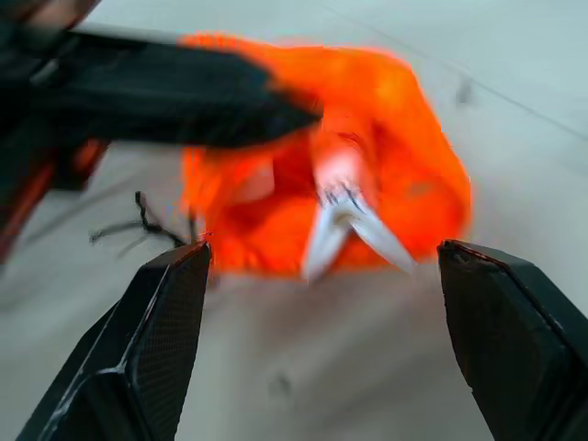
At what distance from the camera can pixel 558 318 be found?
0.201ft

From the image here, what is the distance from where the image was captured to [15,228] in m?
0.09

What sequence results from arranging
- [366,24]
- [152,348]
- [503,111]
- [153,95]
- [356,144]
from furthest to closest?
[366,24]
[503,111]
[356,144]
[153,95]
[152,348]

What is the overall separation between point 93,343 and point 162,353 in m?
0.01

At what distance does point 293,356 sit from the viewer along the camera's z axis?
0.14 meters

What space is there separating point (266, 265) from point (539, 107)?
0.18m

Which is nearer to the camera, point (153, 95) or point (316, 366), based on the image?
point (153, 95)

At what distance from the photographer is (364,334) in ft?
0.45

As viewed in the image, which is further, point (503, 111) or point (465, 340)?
point (503, 111)

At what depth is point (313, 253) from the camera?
125 mm

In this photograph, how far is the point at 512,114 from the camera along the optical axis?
0.20 meters

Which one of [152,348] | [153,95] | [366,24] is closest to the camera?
[152,348]

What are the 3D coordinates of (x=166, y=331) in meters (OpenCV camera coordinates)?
(-0.023, 0.021, 0.069)

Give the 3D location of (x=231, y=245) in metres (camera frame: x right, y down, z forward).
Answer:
(-0.021, 0.010, 0.134)

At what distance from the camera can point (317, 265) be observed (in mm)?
126

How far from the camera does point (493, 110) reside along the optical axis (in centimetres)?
20.8

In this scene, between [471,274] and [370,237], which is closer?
[471,274]

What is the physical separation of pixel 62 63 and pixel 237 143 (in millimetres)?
47

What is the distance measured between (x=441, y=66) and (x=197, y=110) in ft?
0.68

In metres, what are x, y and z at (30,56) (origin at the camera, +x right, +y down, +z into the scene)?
(-0.062, -0.039, 0.086)

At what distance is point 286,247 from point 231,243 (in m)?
0.02

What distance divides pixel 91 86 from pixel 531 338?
106 mm

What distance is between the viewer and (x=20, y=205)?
88mm
